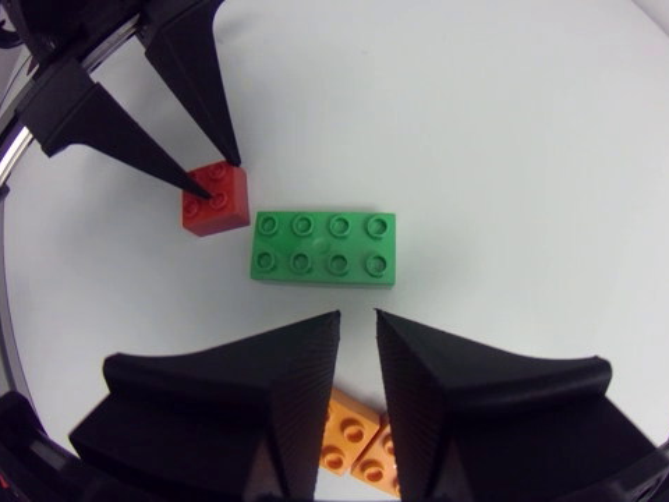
Would the green brick at (324, 244) make it through a 8 centimetres-wide passage? True or false? Answer: True.
Quick question, how long is the green brick at (324, 244)? Reply in plain English. Answer: The estimate for the length of the green brick at (324, 244) is 6.3 centimetres.
What's the depth to the orange brick at (353, 432)? Reply in plain English. Answer: The orange brick at (353, 432) is at a depth of 11.5 centimetres.
